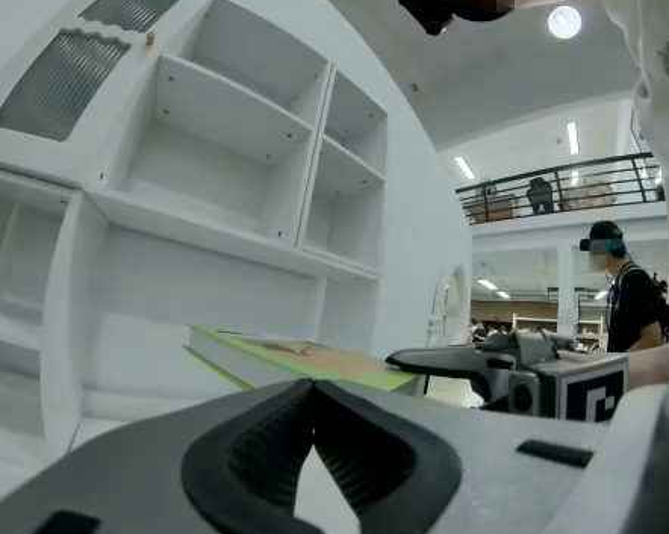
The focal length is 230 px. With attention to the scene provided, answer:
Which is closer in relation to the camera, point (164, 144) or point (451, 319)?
point (164, 144)

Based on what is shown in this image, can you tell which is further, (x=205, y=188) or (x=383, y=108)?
(x=383, y=108)

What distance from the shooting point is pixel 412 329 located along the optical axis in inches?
47.94

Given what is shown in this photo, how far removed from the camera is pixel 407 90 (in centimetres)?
386.2

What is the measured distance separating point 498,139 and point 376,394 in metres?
5.79

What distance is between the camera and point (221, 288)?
0.59 metres

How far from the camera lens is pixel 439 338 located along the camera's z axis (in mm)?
1370

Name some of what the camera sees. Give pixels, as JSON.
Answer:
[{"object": "book", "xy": [286, 356]}]

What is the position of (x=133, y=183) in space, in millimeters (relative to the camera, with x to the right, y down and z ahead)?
(-498, -215, 435)

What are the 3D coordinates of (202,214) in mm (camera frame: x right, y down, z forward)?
(-356, -146, 553)

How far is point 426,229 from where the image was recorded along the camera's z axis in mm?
1359

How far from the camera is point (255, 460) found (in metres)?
0.06

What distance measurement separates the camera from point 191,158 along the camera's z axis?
1.738 feet

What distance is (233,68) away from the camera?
0.59m

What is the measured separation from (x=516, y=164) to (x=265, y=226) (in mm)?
6224

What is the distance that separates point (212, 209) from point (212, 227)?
248 mm

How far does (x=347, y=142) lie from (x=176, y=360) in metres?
0.99

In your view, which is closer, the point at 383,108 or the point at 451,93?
the point at 383,108
